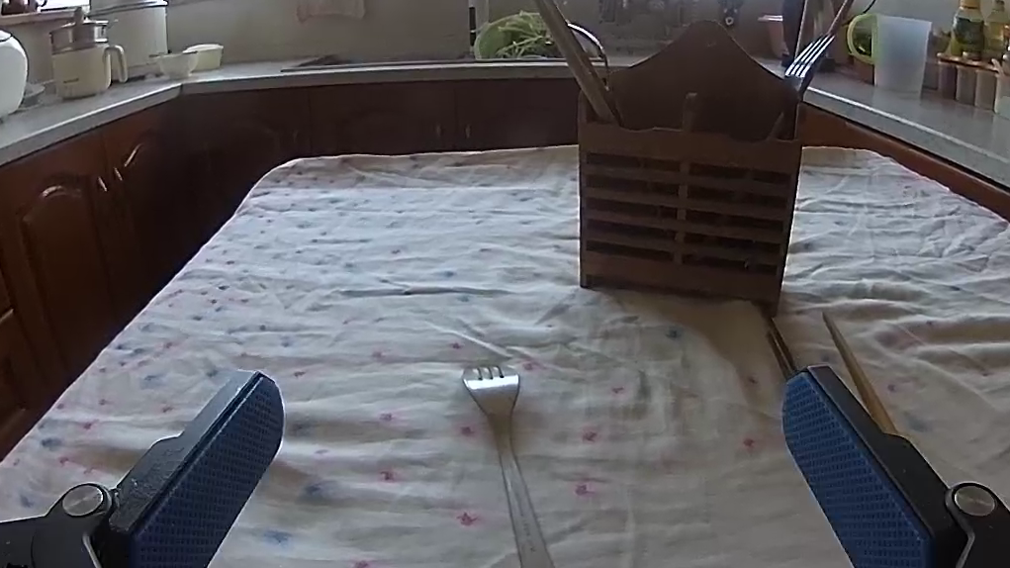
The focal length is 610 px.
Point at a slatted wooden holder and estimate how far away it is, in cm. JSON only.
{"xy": [688, 196], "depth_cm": 38.5}
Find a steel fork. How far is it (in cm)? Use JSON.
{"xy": [522, 508], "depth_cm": 22.8}
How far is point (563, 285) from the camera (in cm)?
43.2
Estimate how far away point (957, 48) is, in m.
1.143
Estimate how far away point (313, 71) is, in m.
1.387
